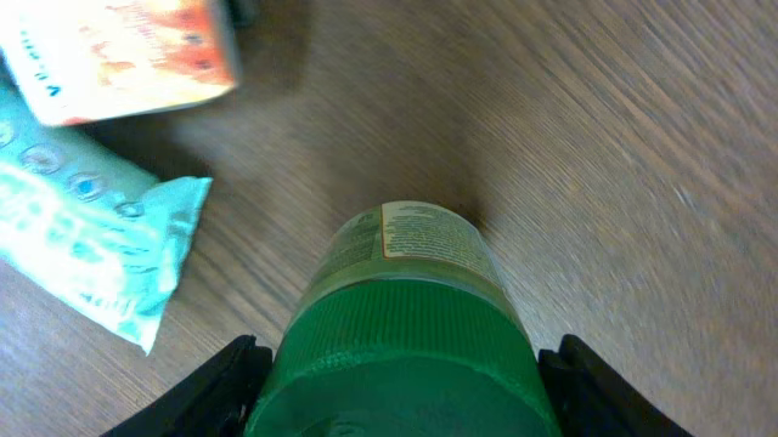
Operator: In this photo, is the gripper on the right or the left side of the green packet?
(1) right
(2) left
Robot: (1) right
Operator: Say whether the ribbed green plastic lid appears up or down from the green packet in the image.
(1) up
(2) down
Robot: (2) down
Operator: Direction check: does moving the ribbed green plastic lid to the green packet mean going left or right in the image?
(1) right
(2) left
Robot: (2) left
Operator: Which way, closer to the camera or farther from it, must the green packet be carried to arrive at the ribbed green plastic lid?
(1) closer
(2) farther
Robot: (1) closer
